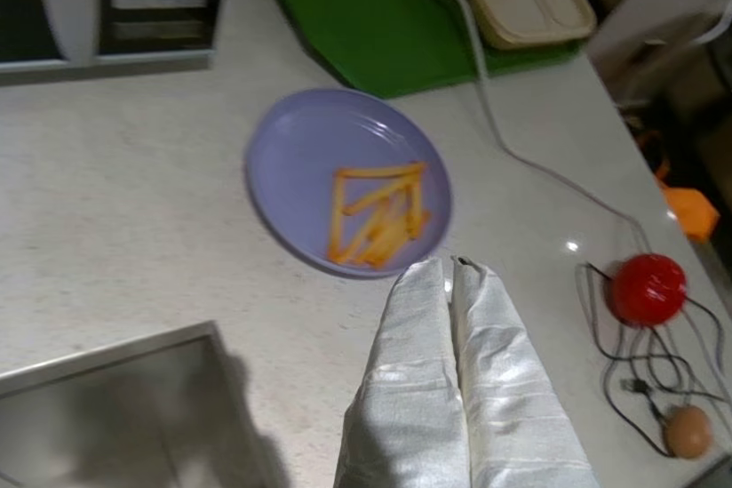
Prompt: Does the plate at (331, 129) fit in 6 inches of space side to side?
Response: No.

Prompt: depth from camera for the plate at (331, 129)
Response: It's about 21.6 inches away.

Prompt: Work out how far the green tray at (383, 34) is from the camera's viewpoint.
Response: The camera is 24.6 inches from the green tray at (383, 34).

Prompt: Distance from the plate at (331, 129) to the green tray at (383, 34)?
Response: Around 6.2 inches.

